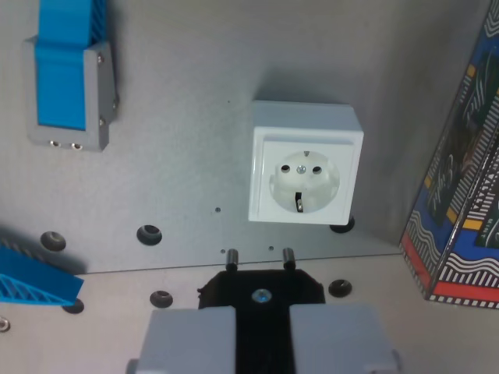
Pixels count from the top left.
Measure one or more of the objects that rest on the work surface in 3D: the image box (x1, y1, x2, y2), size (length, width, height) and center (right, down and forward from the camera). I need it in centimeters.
1. white power socket: [249, 101, 363, 225], [6.1, 6.0, 5.0], [3.1, -1.7, 28.9] cm

